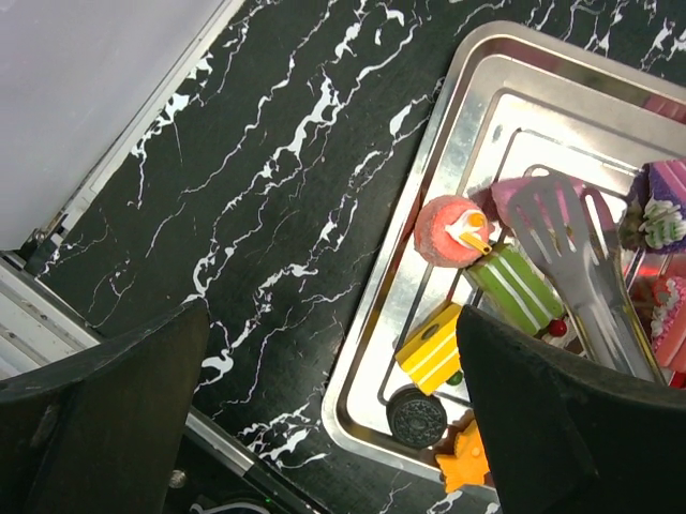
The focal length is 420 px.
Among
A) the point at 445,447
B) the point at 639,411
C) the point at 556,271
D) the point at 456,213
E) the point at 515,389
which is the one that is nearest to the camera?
the point at 639,411

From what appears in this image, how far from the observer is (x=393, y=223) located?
0.320 meters

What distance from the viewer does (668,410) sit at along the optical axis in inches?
2.13

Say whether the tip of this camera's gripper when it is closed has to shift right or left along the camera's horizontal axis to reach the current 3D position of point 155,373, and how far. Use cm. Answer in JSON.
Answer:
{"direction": "left", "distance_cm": 4.4}

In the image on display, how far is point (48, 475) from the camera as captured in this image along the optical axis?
0.225ft

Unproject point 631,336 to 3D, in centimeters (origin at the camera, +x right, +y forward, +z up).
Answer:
(15.5, 21.6, -4.0)

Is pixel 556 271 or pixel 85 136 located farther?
pixel 85 136

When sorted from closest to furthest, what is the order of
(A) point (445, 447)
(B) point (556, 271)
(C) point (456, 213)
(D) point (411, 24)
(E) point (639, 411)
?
(E) point (639, 411) < (B) point (556, 271) < (C) point (456, 213) < (D) point (411, 24) < (A) point (445, 447)

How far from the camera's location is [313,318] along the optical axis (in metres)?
0.335

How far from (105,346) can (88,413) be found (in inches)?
0.99

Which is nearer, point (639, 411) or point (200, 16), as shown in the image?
point (639, 411)

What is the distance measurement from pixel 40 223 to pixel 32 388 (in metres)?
0.359

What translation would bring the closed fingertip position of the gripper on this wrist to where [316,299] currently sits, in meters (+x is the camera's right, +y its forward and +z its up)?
(-0.013, 0.184, -0.012)

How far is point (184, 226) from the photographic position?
33.1cm

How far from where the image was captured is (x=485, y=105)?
318 millimetres

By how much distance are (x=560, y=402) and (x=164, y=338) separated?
0.311 feet

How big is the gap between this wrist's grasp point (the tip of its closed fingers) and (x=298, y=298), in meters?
0.187

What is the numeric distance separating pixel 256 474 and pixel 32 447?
32.1cm

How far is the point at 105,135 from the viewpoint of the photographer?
1.151 feet

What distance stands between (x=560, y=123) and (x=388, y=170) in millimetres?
136

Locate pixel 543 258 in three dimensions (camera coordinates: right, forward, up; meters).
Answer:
(0.125, 0.250, 0.001)

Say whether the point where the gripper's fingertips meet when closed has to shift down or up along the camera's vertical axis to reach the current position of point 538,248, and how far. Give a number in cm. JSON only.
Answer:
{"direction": "up", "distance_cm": 2.6}

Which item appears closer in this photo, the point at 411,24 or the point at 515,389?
the point at 515,389

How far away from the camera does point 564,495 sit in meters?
0.078

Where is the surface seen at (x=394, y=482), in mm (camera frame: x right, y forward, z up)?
(50, 345, -184)

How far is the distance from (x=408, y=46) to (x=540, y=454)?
306 mm

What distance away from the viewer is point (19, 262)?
1.148 feet
